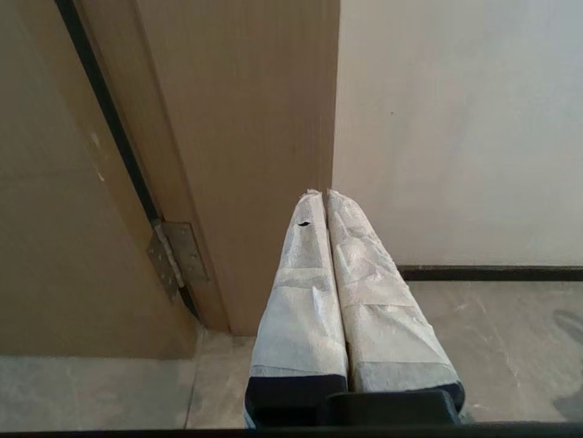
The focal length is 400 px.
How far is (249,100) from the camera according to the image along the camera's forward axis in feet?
1.428

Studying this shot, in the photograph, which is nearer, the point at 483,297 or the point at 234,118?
the point at 234,118

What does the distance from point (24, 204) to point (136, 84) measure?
0.676ft

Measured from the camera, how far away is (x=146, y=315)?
25.75 inches

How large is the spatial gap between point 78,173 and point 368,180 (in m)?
0.467

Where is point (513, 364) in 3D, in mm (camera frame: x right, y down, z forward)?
(439, 287, 779)

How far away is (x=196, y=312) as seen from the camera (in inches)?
31.21

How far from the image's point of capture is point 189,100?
1.432 feet

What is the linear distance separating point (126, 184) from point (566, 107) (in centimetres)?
64.8

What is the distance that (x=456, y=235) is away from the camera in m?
0.820

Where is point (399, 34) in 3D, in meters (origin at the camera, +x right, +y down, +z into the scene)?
(0.144, -0.246, 0.533)

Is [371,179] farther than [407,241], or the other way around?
[407,241]

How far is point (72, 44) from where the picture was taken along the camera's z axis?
397 mm

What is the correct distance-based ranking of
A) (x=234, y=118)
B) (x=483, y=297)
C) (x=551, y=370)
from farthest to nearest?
(x=483, y=297) → (x=551, y=370) → (x=234, y=118)

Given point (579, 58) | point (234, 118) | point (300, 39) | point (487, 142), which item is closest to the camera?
point (300, 39)

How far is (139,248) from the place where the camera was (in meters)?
0.539

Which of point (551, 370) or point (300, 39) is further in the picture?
point (551, 370)

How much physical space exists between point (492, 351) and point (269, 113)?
2.229 feet

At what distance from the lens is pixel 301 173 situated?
0.506 m

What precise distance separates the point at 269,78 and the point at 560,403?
776 millimetres

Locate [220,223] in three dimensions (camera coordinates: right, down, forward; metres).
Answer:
(-0.104, 0.007, 0.578)

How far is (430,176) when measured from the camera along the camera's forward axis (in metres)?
0.706

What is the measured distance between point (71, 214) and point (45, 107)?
5.90 inches
